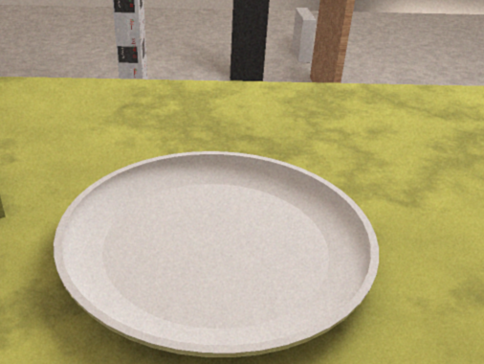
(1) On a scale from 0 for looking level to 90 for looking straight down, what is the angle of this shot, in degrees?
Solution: 31
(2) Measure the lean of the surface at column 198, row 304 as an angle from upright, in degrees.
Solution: 90
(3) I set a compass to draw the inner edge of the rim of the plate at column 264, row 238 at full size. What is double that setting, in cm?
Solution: 18.9
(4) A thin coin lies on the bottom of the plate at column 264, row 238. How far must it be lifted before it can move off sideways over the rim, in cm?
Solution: 1.4
